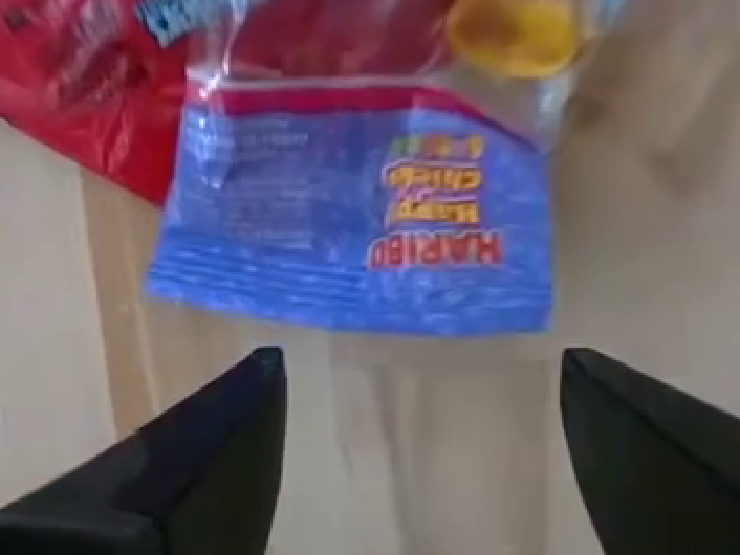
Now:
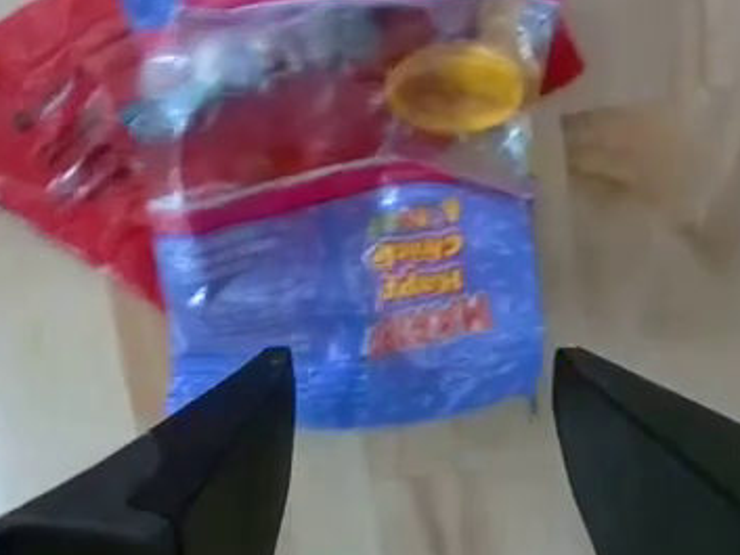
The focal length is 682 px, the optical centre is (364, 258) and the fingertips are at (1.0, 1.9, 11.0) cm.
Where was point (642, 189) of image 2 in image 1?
[619, 114]
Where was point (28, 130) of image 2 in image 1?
[19, 26]
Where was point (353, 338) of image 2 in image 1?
[356, 247]
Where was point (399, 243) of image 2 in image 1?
[419, 167]
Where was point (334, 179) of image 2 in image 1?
[371, 90]
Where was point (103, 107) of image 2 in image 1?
[110, 4]
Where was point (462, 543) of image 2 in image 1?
[414, 432]
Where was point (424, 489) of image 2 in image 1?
[385, 380]
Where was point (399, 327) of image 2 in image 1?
[408, 246]
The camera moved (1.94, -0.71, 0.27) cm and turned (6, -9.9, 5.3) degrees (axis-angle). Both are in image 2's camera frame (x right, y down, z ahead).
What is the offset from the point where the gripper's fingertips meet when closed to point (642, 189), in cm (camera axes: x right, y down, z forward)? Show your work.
Match in image 1: (619, 114)
Lens distortion: small
Without the rotation = (619, 114) rotated by (-6, 9.9, -5.3) degrees = (745, 149)
Parallax in x = 745 - 642 = 103 px
Pixels from centre = 745 - 364 = 381 px
Depth = (focal length * move right - pixels from centre * move ahead) / parallax = (682 * 1.94 - 381 * 0.27) / 103 = (1323.08 - 102.87) / 103 = 1220.21 / 103 = 11.8 cm
Right of the camera = (x - centre x) * depth / focal length = (642 - 364) * 11.8 / 682 = 4.8 cm
Down from the camera = (y - centre y) * depth / focal length = (189 - 258) * 11.8 / 682 = -1.2 cm
From the fingertips = (right, down, depth) - fingertips = (4.8, -1.2, 11.8) - (1.0, 1.9, 11.0) = (3.8, -3.1, 0.8) cm
Between the fingers? no
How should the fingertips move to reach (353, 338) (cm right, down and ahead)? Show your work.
Match in image 1: (356, 247)
Lens distortion: small
Without the rotation = (356, 247) rotated by (-6, 9.9, -5.3) degrees = (477, 314)
Parallax in x = 477 - 353 = 124 px
Pixels from centre = 477 - 364 = 113 px
Depth = (focal length * move right - pixels from centre * move ahead) / parallax = (682 * 1.94 - 113 * 0.27) / 124 = (1323.08 - 30.51) / 124 = 1292.57 / 124 = 10.4 cm
Right of the camera = (x - centre x) * depth / focal length = (353 - 364) * 10.4 / 682 = -0.2 cm
Down from the camera = (y - centre y) * depth / focal length = (338 - 258) * 10.4 / 682 = 1.2 cm
From the fingertips = (right, down, depth) - fingertips = (-0.2, 1.2, 10.4) - (1.0, 1.9, 11.0) = (-1.2, -0.7, -0.6) cm
Between the fingers? yes
